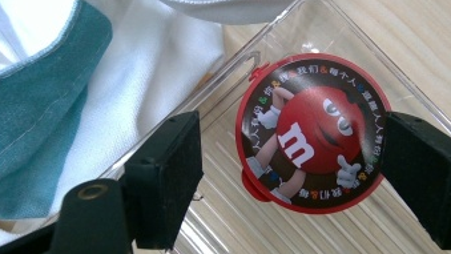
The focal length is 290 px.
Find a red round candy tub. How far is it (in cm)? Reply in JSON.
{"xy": [311, 132], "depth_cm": 11.1}
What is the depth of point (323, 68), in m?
0.10
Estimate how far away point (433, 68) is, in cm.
20.4
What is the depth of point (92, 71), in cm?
12.5
